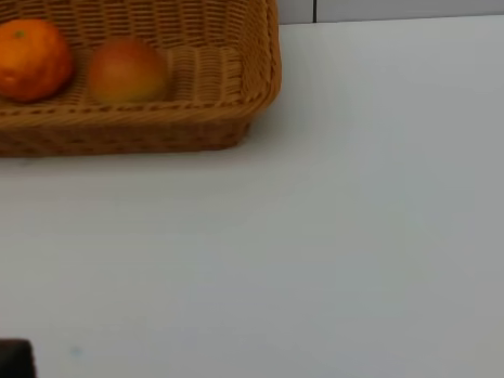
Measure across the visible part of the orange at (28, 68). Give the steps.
Physical size ≈ 6.7 cm
Opposite edges: (12, 20), (38, 98)
Apparent size = √((38 - 12)² + (98 - 20)²) = 82 px
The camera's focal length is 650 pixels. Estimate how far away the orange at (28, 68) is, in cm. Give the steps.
Distance = focal length · physical size / apparent size = 650 · 6.7 / 82 = 53.1 cm
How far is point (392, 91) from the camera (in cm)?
56.9
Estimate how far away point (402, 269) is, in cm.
44.0
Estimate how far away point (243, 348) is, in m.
0.40
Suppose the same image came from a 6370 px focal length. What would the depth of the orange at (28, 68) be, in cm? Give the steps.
Distance = focal length · physical size / apparent size = 6370 · 6.7 / 82 = 520.5 cm
